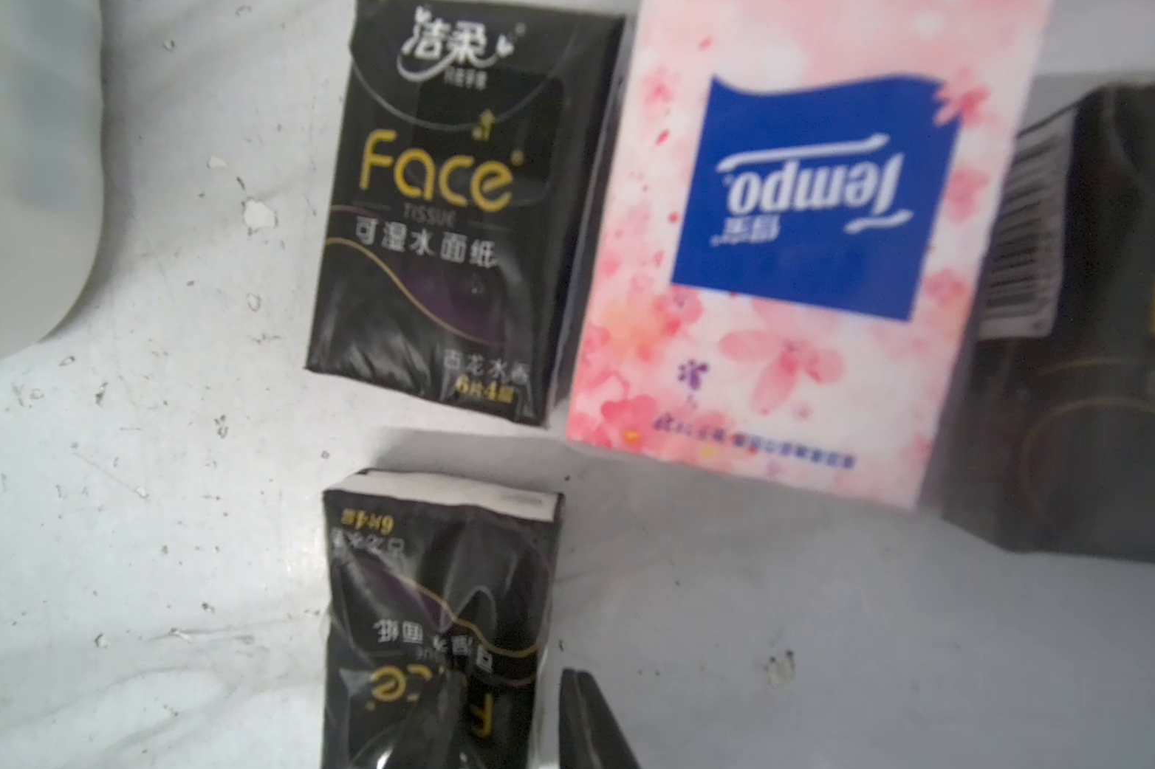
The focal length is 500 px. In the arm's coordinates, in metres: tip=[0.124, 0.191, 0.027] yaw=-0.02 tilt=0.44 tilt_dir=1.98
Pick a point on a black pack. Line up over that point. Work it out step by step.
Black pack: pixel (436, 589)
Where the gripper would land: (517, 701)
Offset right in the image: about -0.014 m
Offset up in the image: about 0.022 m
Image right, in the arm's axes = (cos(yaw), sin(yaw)) = (cos(-0.02), sin(-0.02)) = (1.000, -0.020)
Image up, in the arm's axes = (-sin(yaw), cos(yaw)) = (0.020, 1.000)
Move = offset right * image right + offset up * image up = -0.014 * (1.000, -0.020) + 0.022 * (0.020, 1.000) = (-0.014, 0.022) m
Target = tip + move = (0.124, 0.191) + (-0.014, 0.022) = (0.110, 0.213) m
Distance to move = sqrt((-0.014)^2 + 0.022^2) = 0.026 m
Already lined up (within 0.02 m)? 0.026 >= 0.02, so no
